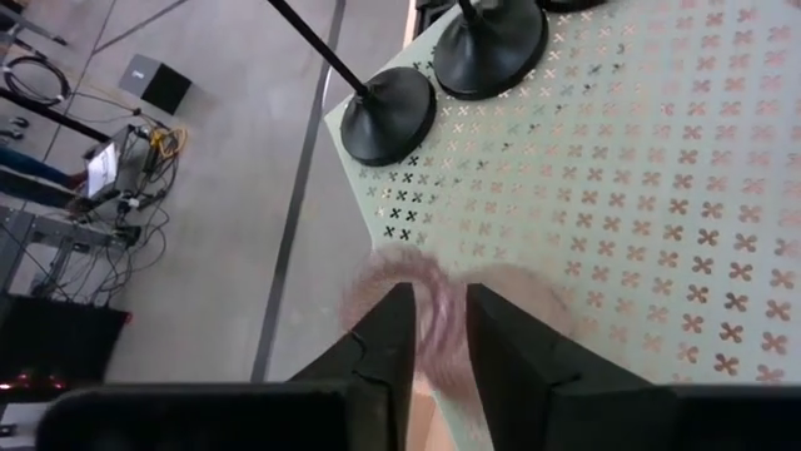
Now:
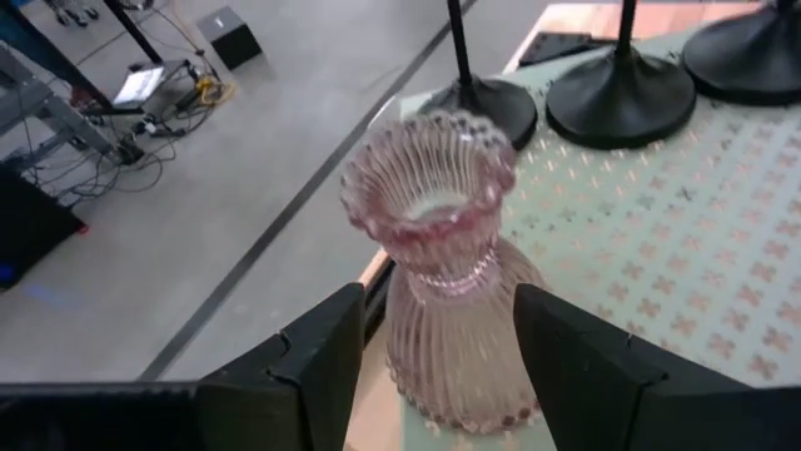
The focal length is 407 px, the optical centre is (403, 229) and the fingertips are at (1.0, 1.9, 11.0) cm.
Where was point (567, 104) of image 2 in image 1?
[450, 73]
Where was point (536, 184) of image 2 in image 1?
[452, 149]
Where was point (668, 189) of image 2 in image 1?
[548, 111]
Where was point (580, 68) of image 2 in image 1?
[447, 37]
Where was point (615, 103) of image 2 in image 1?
[486, 56]
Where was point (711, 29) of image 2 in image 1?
out of view
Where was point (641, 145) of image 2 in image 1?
[519, 81]
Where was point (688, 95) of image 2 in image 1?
[538, 20]
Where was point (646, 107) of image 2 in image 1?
[509, 48]
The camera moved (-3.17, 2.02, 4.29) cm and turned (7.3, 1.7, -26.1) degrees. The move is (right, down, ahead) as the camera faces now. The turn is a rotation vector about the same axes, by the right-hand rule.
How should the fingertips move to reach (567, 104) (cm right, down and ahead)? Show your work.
Match in image 1: (450, 73)
Lens distortion: small
Corrected for the turn = (450, 73) rotated by (-7.3, -1.7, 26.1) degrees = (487, 161)
Disparity in x = 487 − 567 = -80 px
Pixels from centre = 487 − 403 = 84 px
Depth = (focal length × move right − pixels from centre × move ahead) / disparity = (407 × (-3.17) − 84 × 4.29) / (-80) = (-1290.19 − 360.36) / (-80) = -1650.55 / (-80) = 20.6 cm
Right of the camera = (x − centre x) × depth / focal length = (567 − 403) × 20.6 / 407 = 8.3 cm
Down from the camera = (y − centre y) × depth / focal length = (104 − 229) × 20.6 / 407 = -6.3 cm
Offset = (right, down, depth) − fingertips = (8.3, -6.3, 20.6) − (1.0, 1.9, 11.0) = (7.3, -8.2, 9.6) cm
Between the fingers? no
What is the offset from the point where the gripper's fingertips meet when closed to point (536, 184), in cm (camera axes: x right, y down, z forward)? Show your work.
Match in image 1: (452, 149)
Lens distortion: small
Corrected for the turn = (452, 149) rotated by (-7.3, -1.7, 26.1) degrees = (458, 227)
Disparity in x = 458 − 536 = -78 px
Pixels from centre = 458 − 403 = 55 px
Depth = (focal length × move right − pixels from centre × move ahead) / disparity = (407 × (-3.17) − 55 × 4.29) / (-78) = (-1290.19 − 235.95) / (-78) = -1526.14 / (-78) = 19.6 cm
Right of the camera = (x − centre x) × depth / focal length = (536 − 403) × 19.6 / 407 = 6.4 cm
Down from the camera = (y − centre y) × depth / focal length = (184 − 229) × 19.6 / 407 = -2.2 cm
Offset = (right, down, depth) − fingertips = (6.4, -2.2, 19.6) − (1.0, 1.9, 11.0) = (5.4, -4.1, 8.6) cm
Between the fingers? no
